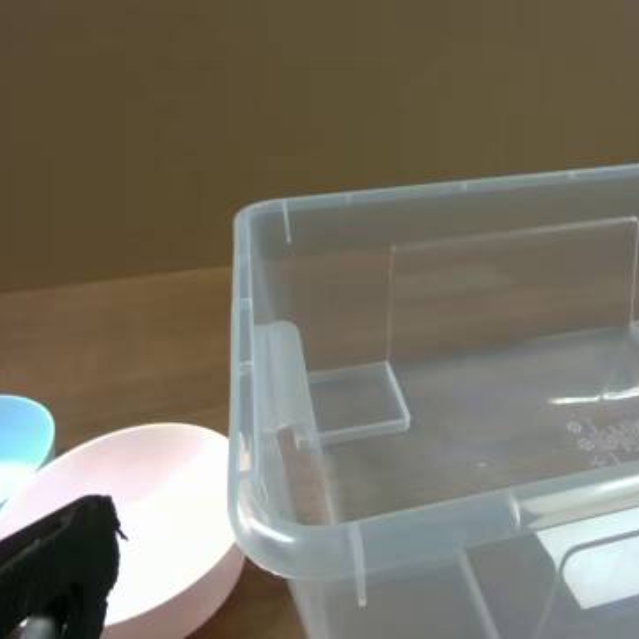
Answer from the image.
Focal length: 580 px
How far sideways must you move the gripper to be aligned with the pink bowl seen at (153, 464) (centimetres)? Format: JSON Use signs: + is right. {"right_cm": -13.2}
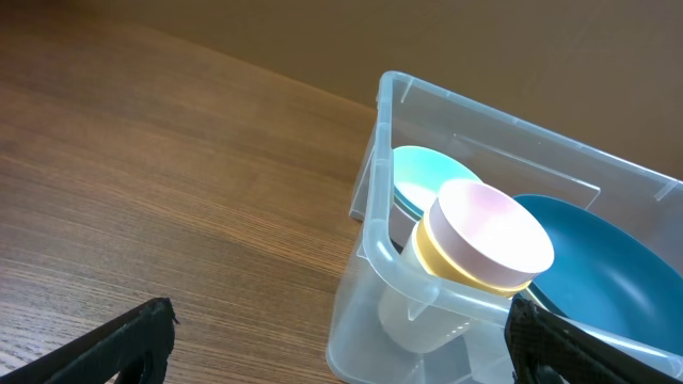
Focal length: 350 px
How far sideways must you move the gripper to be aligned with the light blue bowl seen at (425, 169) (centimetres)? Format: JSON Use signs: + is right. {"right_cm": 8.9}
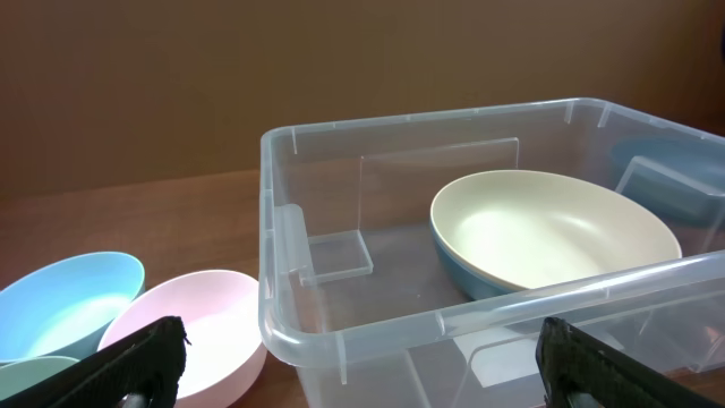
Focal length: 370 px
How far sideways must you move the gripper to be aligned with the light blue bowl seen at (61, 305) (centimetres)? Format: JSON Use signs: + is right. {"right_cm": -27.6}
